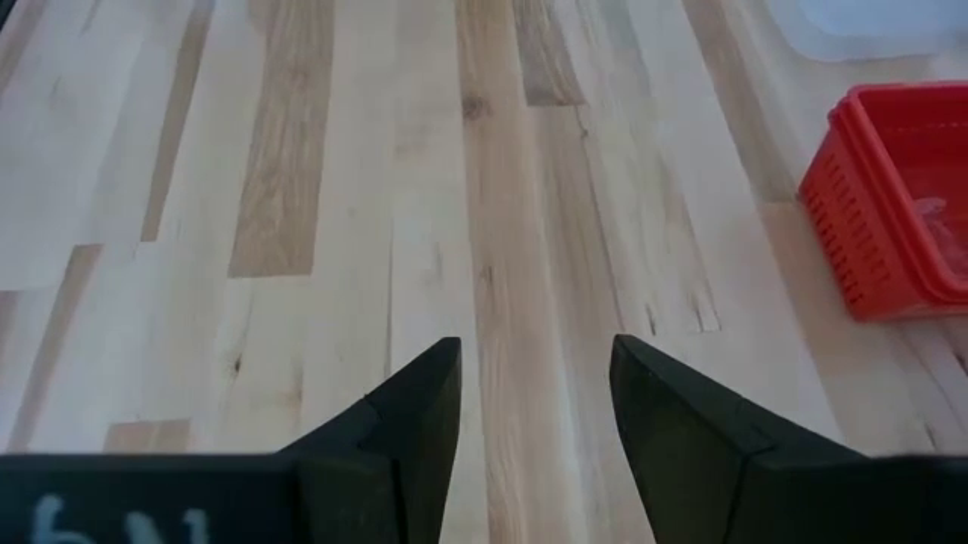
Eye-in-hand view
remaining gripper advance to the red basket seen at (885, 182), in m?
0.129 m

Does the red basket seen at (885, 182) lie on the left-hand or right-hand side of the gripper?
right

In the gripper frame, how far must I translate up or down so I'm aligned with the red basket seen at (885, 182), in m?
0.018 m up

